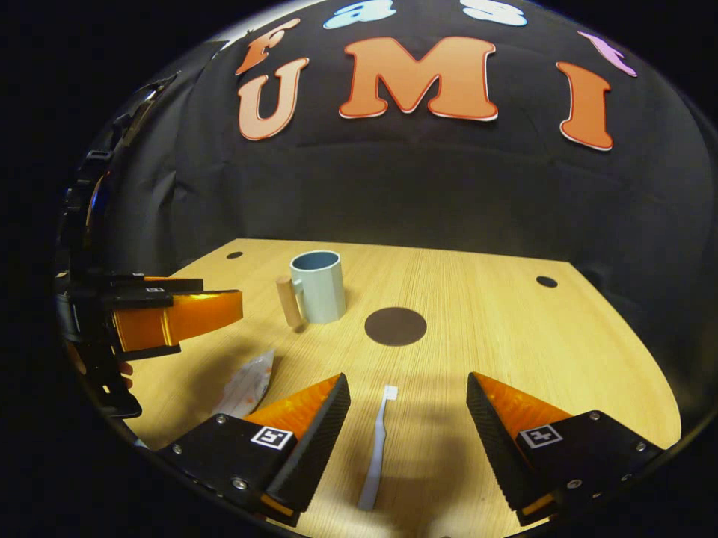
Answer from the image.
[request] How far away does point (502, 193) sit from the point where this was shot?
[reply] 44.5 cm
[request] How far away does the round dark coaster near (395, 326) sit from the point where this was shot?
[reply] 33.0 cm
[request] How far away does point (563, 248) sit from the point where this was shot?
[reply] 44.8 cm
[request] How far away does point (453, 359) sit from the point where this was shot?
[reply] 25.8 cm
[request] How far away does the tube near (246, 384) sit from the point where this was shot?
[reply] 22.6 cm
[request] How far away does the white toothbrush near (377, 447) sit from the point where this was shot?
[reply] 16.0 cm
